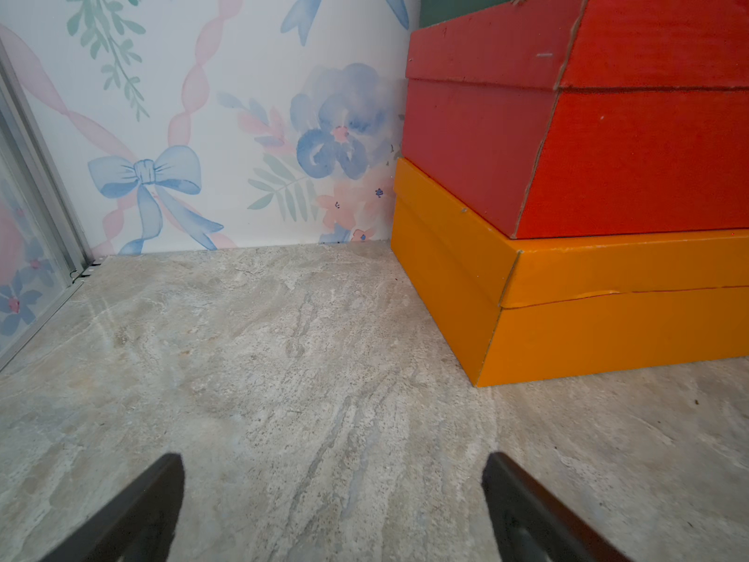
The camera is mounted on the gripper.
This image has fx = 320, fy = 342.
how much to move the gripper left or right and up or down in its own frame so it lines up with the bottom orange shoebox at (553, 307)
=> 14.9 cm to the right, then 2.2 cm down
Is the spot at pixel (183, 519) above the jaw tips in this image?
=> no
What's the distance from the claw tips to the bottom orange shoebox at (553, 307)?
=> 19.5 cm
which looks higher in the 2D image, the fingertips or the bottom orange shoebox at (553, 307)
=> the bottom orange shoebox at (553, 307)
